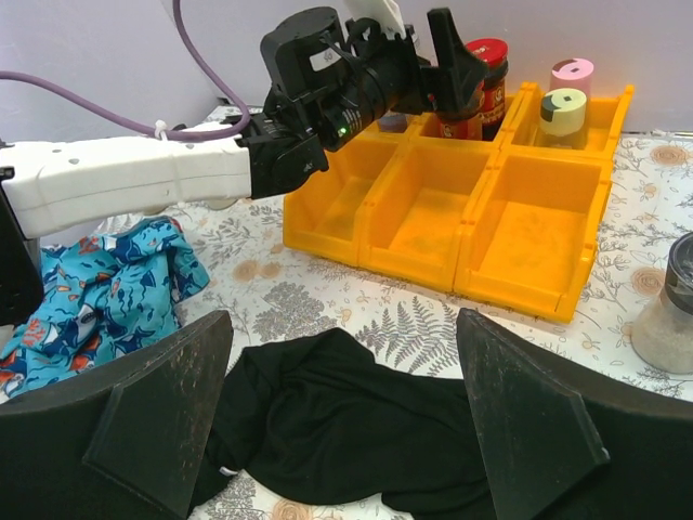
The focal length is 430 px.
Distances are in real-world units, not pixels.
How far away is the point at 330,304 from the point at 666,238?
0.388 metres

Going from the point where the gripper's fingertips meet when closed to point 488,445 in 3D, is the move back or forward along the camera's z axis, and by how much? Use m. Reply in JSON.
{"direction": "back", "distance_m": 0.034}

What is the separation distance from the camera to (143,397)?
86mm

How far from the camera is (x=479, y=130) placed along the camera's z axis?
1.796 feet

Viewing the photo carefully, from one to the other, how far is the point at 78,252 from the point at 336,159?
1.276ft

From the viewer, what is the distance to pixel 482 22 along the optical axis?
0.588 meters

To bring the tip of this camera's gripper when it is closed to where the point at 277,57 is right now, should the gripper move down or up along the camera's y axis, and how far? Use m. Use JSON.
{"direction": "up", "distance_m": 0.189}

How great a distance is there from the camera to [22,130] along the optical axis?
0.680 metres

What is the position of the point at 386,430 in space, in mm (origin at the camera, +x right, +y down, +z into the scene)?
(37, 158, 406)

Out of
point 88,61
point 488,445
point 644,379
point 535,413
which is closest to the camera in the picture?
point 535,413

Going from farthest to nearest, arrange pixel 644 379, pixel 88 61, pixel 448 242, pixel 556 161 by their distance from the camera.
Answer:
pixel 88 61
pixel 448 242
pixel 556 161
pixel 644 379

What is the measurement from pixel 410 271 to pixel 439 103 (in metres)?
0.185

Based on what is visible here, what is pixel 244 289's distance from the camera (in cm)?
59.2

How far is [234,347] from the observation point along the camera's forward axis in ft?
1.760

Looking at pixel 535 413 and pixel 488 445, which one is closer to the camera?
pixel 535 413

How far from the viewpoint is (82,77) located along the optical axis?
0.739 meters

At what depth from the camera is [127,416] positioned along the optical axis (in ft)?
0.262

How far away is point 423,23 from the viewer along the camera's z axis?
2.058 ft

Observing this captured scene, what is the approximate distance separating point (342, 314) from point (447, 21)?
0.329m

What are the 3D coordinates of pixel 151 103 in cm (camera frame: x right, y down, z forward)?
(-39.8, -32.8, 85.7)

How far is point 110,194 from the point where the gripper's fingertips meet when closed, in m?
0.272

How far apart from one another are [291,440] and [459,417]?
6.47 inches

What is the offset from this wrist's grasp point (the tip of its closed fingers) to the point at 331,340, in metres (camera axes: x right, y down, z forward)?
(-0.015, 0.064, 0.321)

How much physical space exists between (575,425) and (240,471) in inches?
17.19

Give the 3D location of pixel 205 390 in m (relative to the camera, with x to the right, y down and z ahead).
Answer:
(-0.041, 0.036, 0.122)

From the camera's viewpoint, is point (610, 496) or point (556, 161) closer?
point (610, 496)

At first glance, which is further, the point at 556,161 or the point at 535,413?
the point at 556,161
